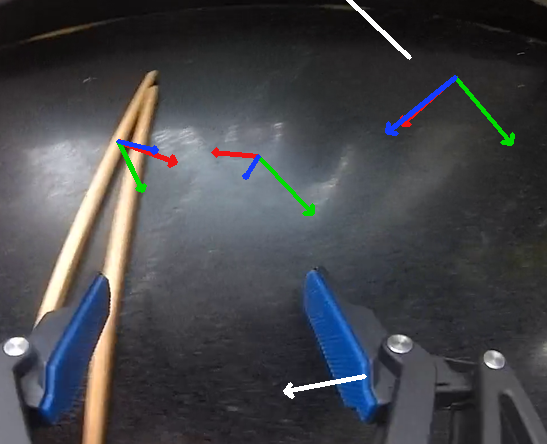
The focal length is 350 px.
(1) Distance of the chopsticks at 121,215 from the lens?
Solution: 5.5 inches
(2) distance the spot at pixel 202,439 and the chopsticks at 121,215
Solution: 4.0 inches
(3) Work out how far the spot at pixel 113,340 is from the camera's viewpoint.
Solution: 4.9 inches
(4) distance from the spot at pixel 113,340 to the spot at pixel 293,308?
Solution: 2.9 inches
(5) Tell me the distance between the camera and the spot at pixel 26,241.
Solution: 5.3 inches
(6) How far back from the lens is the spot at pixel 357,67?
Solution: 7.3 inches
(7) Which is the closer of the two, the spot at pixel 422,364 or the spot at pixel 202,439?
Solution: The spot at pixel 422,364
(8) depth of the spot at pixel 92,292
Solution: 3.7 inches
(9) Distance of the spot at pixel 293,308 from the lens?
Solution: 5.5 inches
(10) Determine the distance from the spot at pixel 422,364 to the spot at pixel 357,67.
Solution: 6.5 inches
